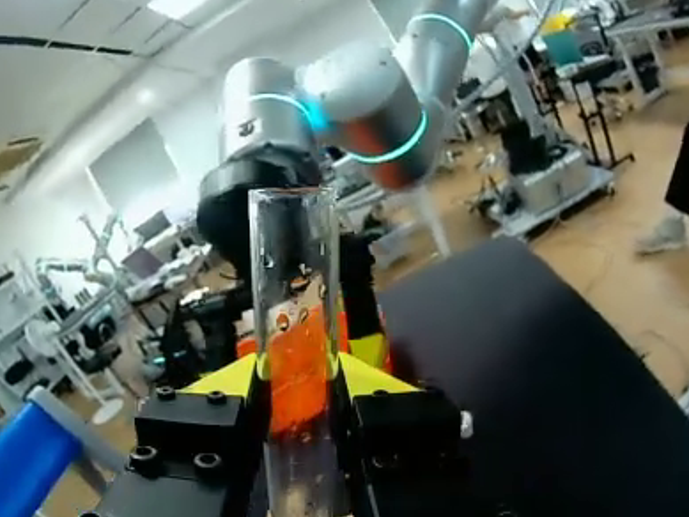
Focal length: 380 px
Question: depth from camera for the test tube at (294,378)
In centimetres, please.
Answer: about 10 cm

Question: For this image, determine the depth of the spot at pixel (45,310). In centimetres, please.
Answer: about 378 cm

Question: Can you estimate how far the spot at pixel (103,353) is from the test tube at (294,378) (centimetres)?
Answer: about 260 cm

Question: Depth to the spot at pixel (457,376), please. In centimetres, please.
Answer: about 46 cm

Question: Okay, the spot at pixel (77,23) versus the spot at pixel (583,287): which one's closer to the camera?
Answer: the spot at pixel (583,287)

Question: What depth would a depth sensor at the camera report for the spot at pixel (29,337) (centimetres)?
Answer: about 205 cm

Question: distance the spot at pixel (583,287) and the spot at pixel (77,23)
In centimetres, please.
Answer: about 338 cm

